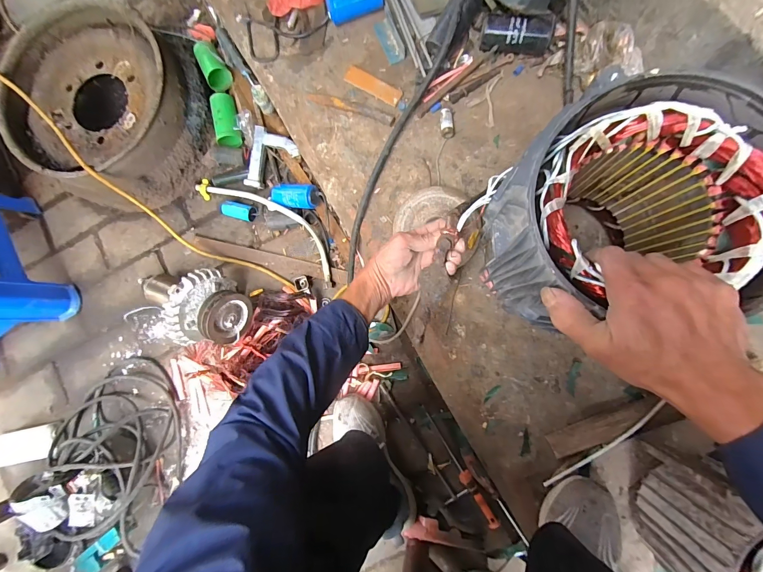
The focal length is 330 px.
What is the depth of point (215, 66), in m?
0.754
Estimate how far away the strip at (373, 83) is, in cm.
59.0
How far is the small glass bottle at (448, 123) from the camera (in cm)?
56.3
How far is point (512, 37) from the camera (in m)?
0.508
